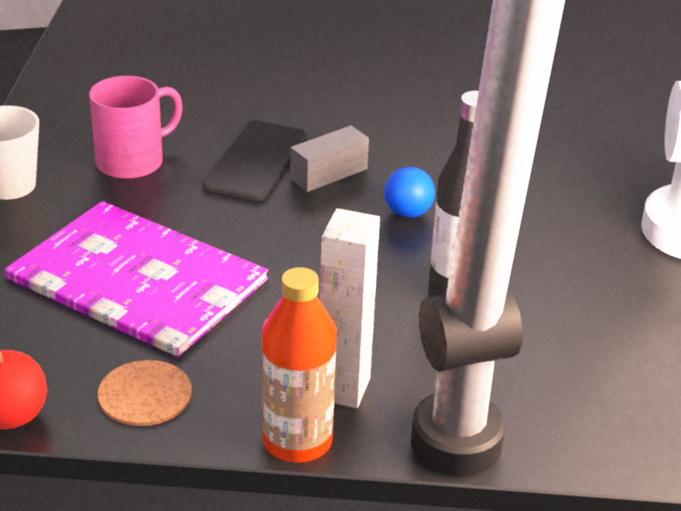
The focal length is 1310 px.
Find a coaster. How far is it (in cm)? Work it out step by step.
Pixel: (145, 392)
Endpoints: (98, 393), (191, 393)
Apparent span = 191 - 98 = 93 px
Actual span ≈ 8.6 cm
Distance from the camera = focal length · actual span / apparent span = 1310 · 8.6 / 93 = 121.1 cm
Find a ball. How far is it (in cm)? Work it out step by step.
Pixel: (409, 192)
Endpoints: (409, 167), (409, 217)
Apparent span = 217 - 167 = 50 px
Actual span ≈ 5.6 cm
Distance from the camera = focal length · actual span / apparent span = 1310 · 5.6 / 50 = 146.7 cm
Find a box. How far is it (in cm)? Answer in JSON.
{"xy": [350, 297], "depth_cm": 114.7}
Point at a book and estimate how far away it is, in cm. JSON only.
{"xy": [138, 277], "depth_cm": 135.5}
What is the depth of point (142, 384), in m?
1.232
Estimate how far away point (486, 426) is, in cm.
115.7
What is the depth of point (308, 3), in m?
1.918
